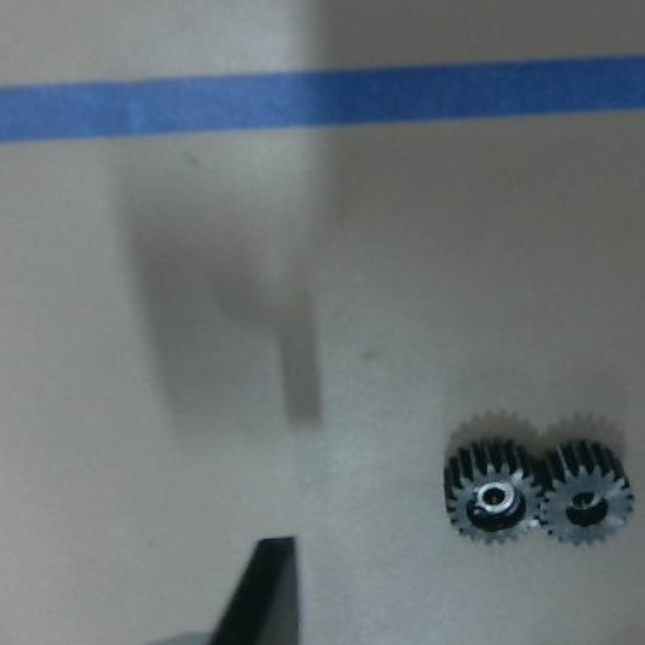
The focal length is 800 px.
How much farther forward along the gripper's pointing direction is the bearing gear than the fingertips?

About 0.018 meters, forward only.

